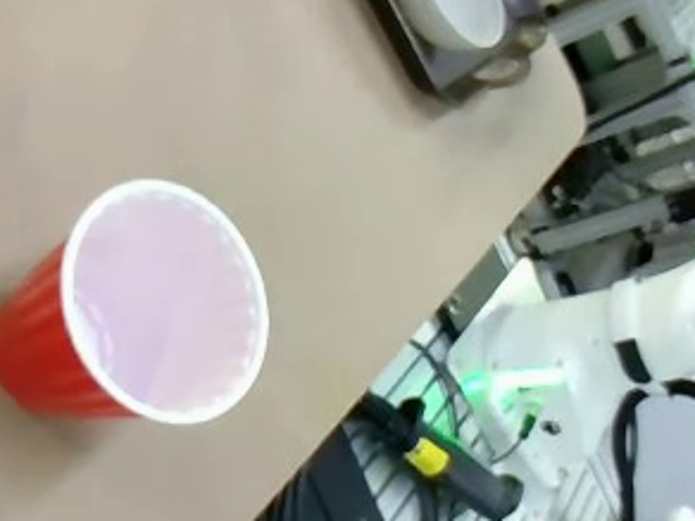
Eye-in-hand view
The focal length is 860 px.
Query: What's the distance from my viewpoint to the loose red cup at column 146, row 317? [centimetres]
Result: 39.4 centimeters
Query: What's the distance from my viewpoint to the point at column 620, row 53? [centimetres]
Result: 238.5 centimeters
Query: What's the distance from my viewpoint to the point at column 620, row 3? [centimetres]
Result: 208.4 centimeters
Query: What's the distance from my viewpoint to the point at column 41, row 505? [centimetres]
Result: 37.1 centimeters
